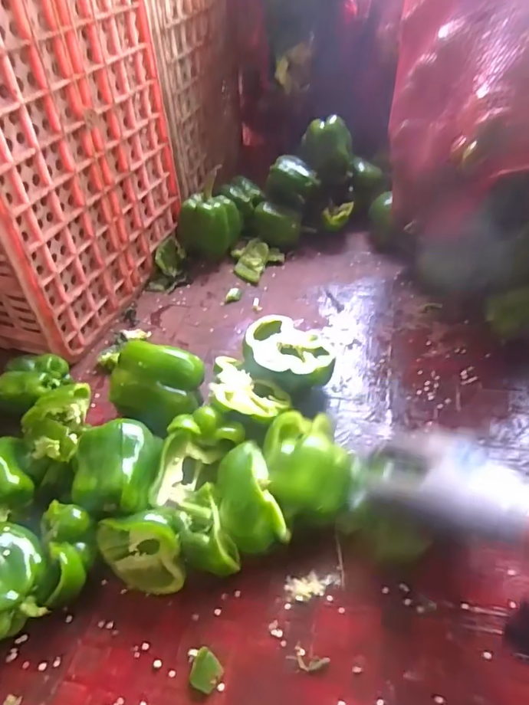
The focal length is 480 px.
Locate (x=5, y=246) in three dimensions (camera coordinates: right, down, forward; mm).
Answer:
(-266, -109, 495)

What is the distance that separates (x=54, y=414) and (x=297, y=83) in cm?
80.9

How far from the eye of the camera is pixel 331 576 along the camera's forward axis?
0.42 m

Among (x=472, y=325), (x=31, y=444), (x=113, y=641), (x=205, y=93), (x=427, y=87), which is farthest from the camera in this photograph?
(x=205, y=93)

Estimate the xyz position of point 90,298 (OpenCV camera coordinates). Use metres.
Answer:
(-0.234, -0.073, 0.648)

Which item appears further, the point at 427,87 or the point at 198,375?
the point at 427,87

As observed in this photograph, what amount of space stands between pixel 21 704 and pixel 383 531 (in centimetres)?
31.0

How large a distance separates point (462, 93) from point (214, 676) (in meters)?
0.61

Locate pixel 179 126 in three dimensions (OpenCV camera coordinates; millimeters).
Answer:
(-145, -384, 815)

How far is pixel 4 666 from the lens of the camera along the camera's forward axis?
380 millimetres

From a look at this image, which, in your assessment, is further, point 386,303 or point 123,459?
point 386,303

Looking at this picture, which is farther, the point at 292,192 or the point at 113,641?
the point at 292,192

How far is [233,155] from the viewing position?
3.642 feet

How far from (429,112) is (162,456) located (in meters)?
0.51

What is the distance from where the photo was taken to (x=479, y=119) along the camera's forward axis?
0.49 meters

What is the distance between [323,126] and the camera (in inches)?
31.44

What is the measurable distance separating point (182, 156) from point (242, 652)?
75.4cm

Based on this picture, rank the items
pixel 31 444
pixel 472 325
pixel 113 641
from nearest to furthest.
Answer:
pixel 113 641, pixel 31 444, pixel 472 325

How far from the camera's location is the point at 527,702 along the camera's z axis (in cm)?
35.5

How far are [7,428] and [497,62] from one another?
662 mm

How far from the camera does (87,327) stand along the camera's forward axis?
652mm

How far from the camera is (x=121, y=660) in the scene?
0.38 meters

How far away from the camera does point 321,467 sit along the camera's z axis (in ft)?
1.43
